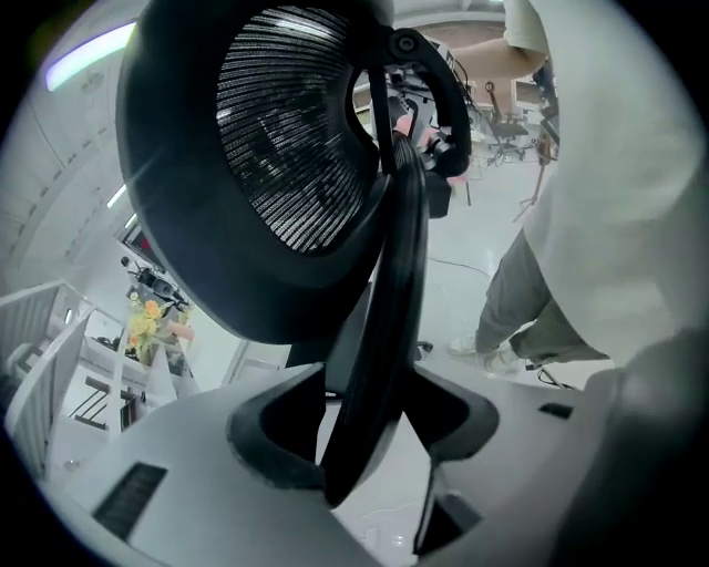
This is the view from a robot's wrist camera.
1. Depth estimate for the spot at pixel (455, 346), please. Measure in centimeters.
Roughly 83.8 centimeters from the viewpoint.
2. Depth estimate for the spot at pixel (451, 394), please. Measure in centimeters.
Roughly 7.0 centimeters from the viewpoint.
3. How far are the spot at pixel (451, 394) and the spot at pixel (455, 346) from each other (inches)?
Looks like 38.3 inches.
